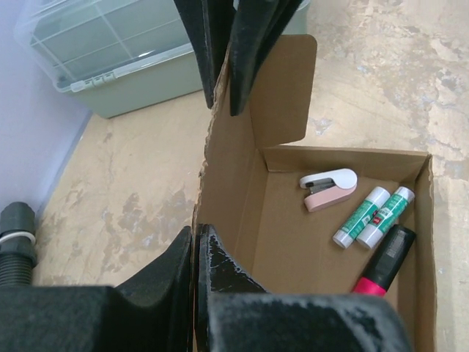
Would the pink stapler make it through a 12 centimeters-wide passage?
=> Yes.
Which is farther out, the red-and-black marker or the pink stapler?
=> pink stapler
